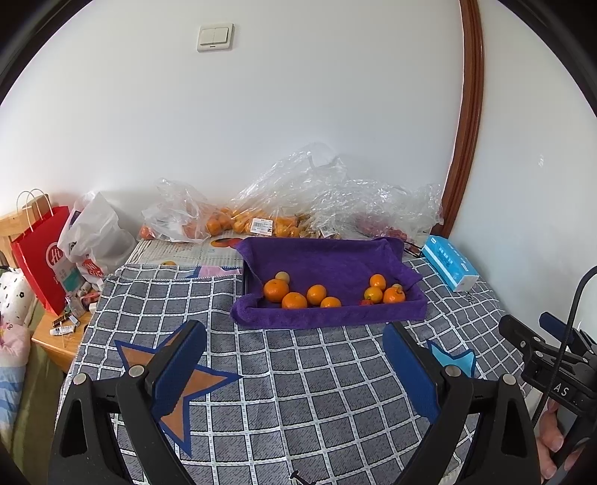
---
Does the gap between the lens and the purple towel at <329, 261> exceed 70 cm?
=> No
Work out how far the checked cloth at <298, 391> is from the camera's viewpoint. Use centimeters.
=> Around 25.4 cm
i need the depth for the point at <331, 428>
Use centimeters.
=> Around 21.2 cm
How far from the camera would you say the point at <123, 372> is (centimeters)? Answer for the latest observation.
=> Around 22.0 cm
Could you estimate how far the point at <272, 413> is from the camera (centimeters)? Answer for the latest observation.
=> Around 22.4 cm
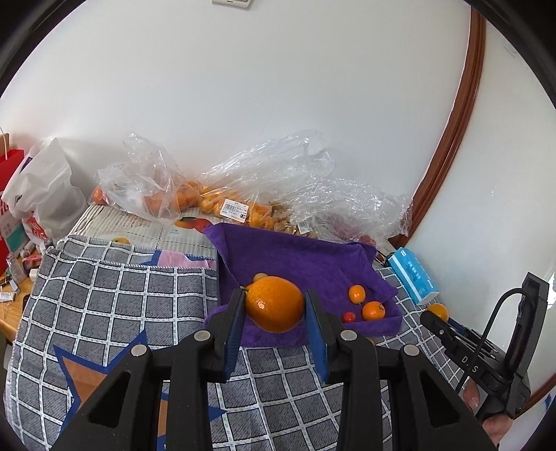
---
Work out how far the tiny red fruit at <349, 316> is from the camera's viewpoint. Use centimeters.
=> Around 31.3 cm
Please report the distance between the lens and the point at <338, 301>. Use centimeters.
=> Around 35.9 cm
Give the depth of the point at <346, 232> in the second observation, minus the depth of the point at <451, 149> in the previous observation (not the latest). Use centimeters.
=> -8.5 cm
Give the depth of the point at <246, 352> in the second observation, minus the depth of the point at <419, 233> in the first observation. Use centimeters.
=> -42.5 cm
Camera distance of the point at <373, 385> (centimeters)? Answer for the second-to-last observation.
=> Around 26.3 cm
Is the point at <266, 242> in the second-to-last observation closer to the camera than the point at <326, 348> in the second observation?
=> No
